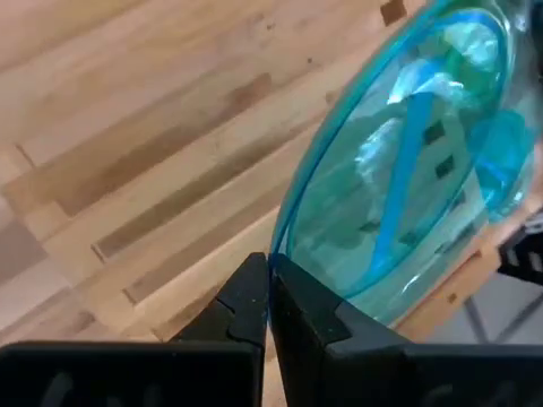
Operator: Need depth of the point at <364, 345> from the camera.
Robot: 6 centimetres
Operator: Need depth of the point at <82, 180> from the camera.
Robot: 15 centimetres
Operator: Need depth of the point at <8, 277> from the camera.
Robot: 28 centimetres
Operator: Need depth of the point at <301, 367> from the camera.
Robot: 7 centimetres
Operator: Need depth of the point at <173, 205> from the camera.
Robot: 18 centimetres
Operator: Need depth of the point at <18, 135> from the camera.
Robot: 14 centimetres
